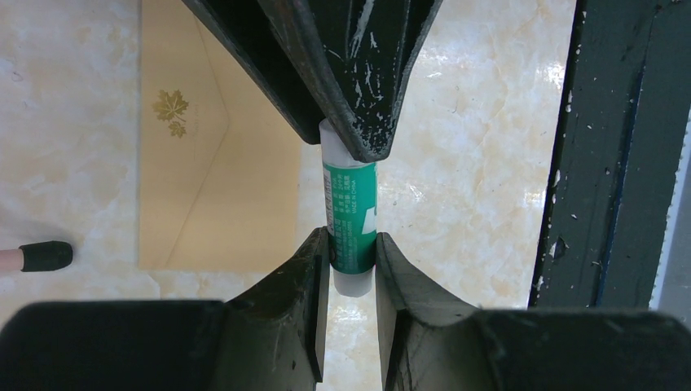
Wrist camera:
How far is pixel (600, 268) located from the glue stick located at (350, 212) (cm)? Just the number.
30.2
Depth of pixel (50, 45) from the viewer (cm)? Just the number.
22.9
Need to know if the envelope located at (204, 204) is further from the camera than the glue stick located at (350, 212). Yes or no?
Yes
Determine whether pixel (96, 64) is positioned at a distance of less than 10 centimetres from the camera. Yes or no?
No
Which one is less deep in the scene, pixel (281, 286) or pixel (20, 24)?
pixel (281, 286)
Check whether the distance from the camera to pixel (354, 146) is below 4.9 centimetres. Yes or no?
No
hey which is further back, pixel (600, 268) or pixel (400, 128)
pixel (600, 268)
